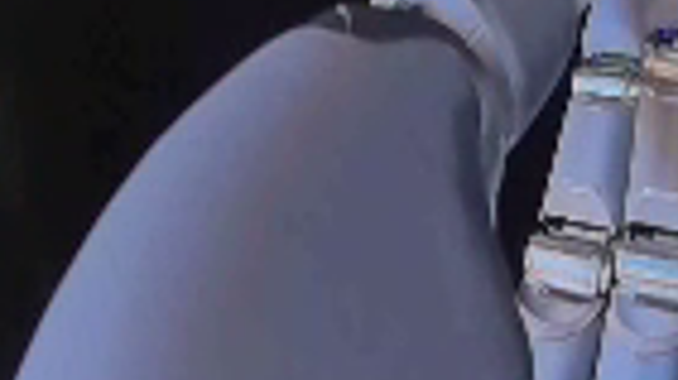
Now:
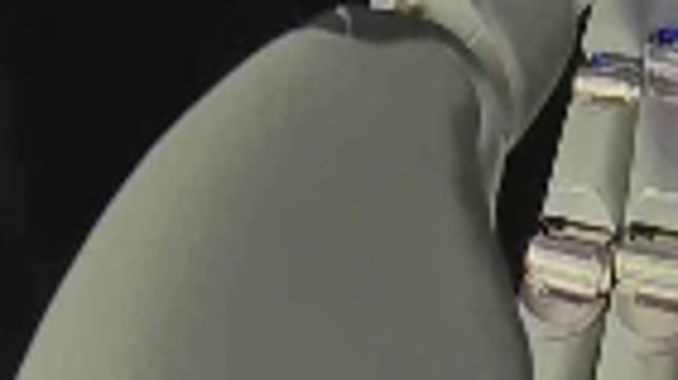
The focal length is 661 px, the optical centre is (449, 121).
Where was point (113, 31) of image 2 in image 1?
[121, 21]
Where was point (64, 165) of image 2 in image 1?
[72, 157]
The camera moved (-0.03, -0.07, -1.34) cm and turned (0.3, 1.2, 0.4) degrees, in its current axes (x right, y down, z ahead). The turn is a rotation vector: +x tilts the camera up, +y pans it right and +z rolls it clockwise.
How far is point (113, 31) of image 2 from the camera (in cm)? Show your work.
In image 1: (121, 21)
Lens distortion: too large to triangulate
Depth by eye ~ 67.6 cm
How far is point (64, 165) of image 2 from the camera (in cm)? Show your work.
In image 1: (72, 157)
Lens distortion: too large to triangulate
Depth by eye ~ 65.4 cm
